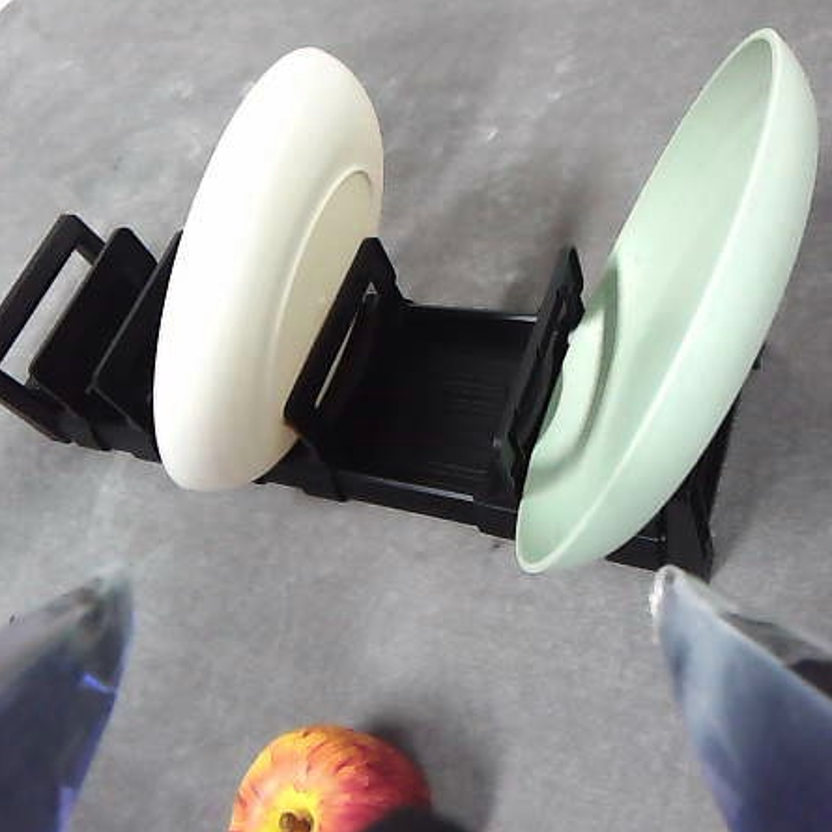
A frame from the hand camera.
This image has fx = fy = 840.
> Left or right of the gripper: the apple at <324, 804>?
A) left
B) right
A
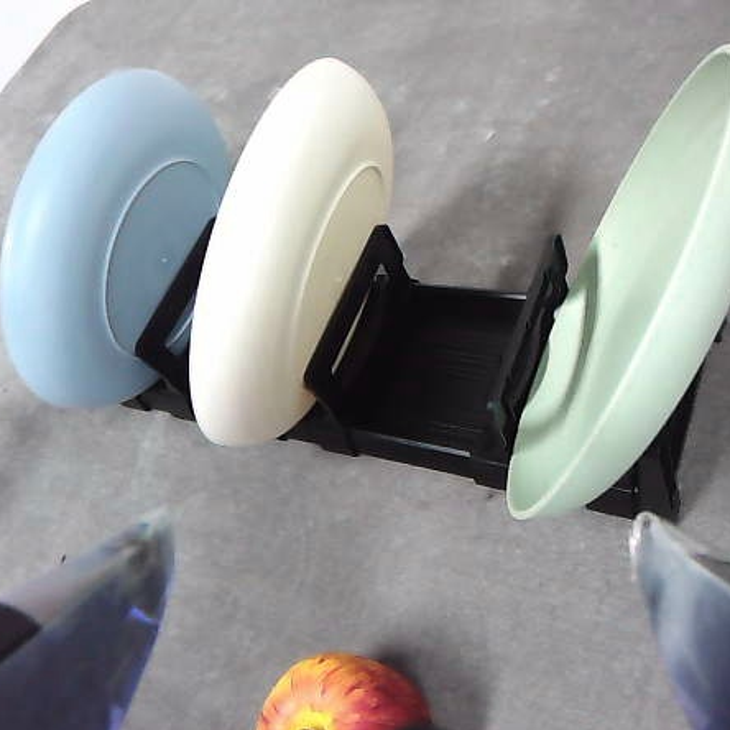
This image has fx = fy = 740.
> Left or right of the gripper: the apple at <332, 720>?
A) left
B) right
A
